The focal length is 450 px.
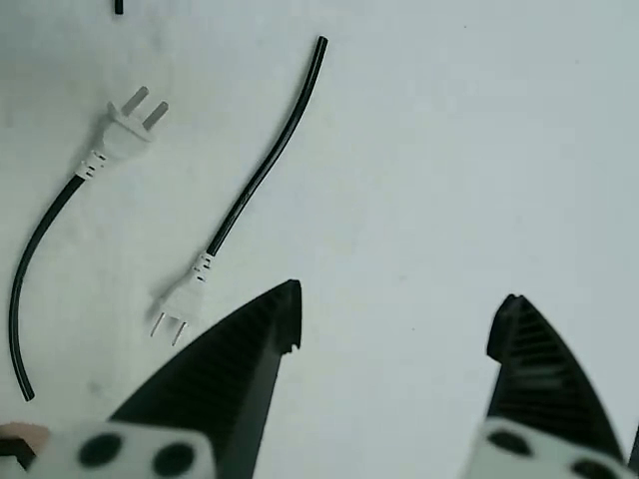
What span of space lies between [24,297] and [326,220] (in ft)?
0.541

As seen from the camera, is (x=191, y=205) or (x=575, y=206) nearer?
(x=191, y=205)

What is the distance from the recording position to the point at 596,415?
0.083 m

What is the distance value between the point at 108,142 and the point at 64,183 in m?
0.033

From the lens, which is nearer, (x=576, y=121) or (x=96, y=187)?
(x=96, y=187)

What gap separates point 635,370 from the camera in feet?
1.166

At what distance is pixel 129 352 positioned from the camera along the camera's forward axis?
9.95 inches

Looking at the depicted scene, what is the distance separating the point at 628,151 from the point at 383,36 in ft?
0.636

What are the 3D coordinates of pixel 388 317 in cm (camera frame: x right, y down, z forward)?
(4.8, 5.4, 29.0)

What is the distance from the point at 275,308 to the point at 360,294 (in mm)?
172

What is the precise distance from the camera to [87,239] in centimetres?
23.6

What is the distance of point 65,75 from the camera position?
0.218 metres

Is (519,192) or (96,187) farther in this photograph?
(519,192)

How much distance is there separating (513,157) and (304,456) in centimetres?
23.5

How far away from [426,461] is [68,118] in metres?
0.311

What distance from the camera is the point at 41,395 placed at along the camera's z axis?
9.66 inches

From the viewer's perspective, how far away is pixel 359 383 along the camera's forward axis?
0.295m

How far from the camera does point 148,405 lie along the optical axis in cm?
8.5

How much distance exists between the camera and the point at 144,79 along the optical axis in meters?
0.227

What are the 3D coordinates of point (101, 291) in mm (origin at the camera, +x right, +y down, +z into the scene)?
(-113, 31, 242)

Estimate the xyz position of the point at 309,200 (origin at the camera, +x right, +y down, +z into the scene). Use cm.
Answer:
(-0.3, -1.9, 26.2)
